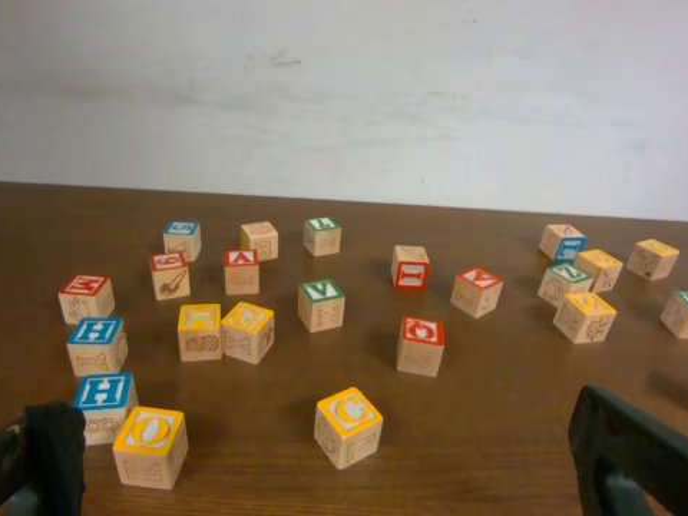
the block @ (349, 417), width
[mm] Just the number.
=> 43
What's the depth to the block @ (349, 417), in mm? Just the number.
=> 277
